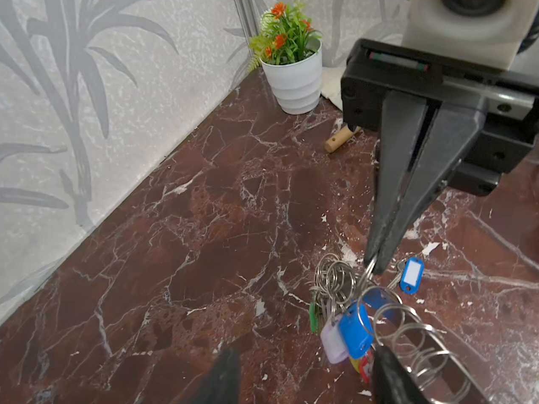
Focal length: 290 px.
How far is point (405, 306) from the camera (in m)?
0.35
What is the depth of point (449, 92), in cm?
13.4
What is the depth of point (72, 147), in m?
0.51
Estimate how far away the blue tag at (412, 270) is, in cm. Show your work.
Real size ~ 4.5 cm
Edge pixels: (407, 293), (416, 257)
Size in pixels = sqrt((416 - 407)**2 + (293 - 257)**2) = 37 px
Depth = focal length * real size / size in pixels = 290 * 4.5 / 37 = 35.3 cm
